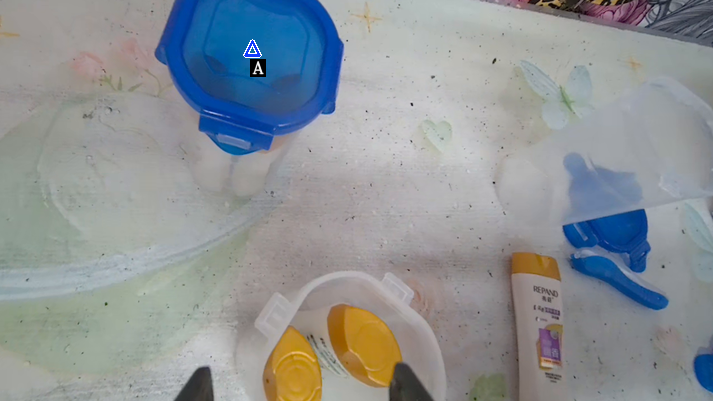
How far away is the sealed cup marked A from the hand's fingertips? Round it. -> approx. 14 centimeters
